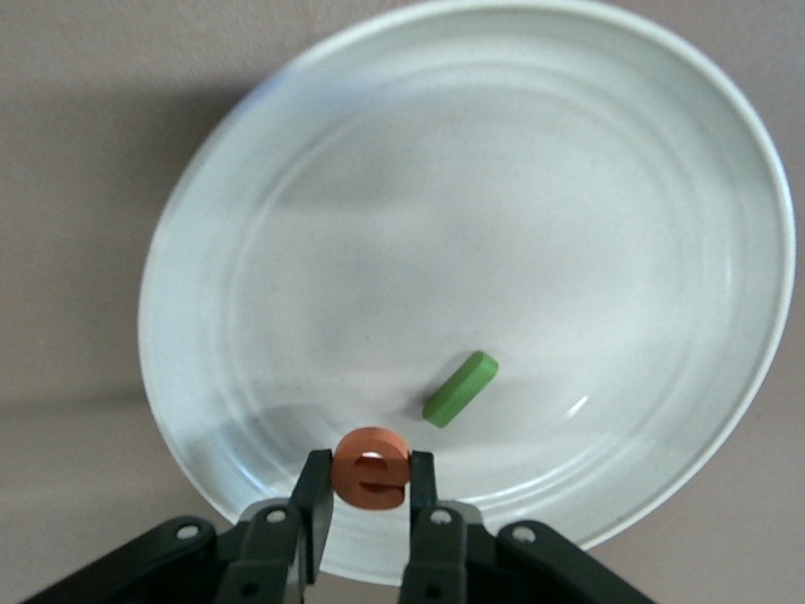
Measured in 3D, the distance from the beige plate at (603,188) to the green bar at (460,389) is 8 centimetres.
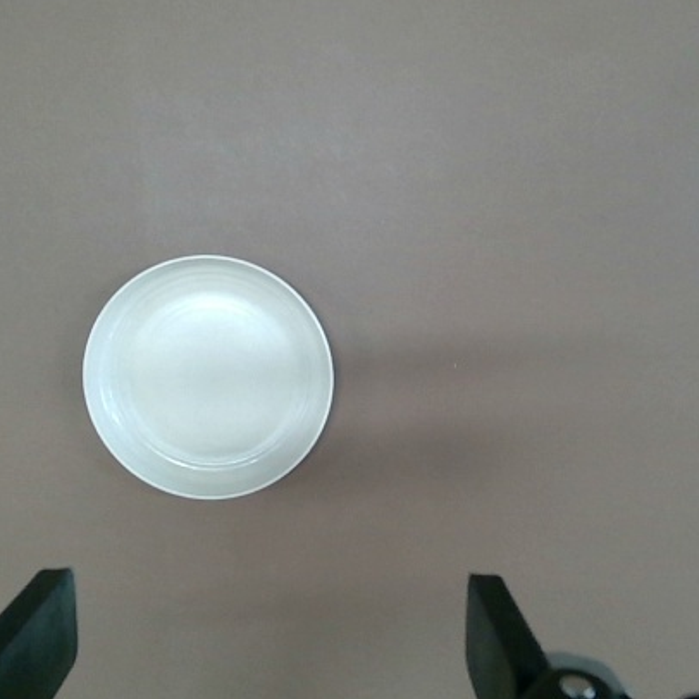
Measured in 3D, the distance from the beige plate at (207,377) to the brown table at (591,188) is 35 centimetres.
